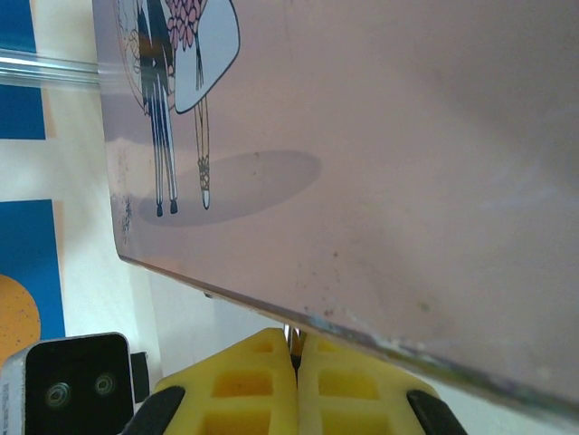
What's the depth of the spot at pixel (117, 372) in this frame in cm?

15.6

Could you tell me how far apart the spot at pixel (195, 45) and the spot at pixel (306, 82) really are in cm?

3.9

does the camera sit more than 10 cm from the spot at pixel (306, 82)

no

Depth to the spot at pixel (277, 105), please. Measure in cm.

6.7

What's the camera depth reading for the spot at pixel (195, 45) in cm?

8.5

Does the spot at pixel (250, 360) appear deeper in the image than the spot at pixel (50, 212)?

no

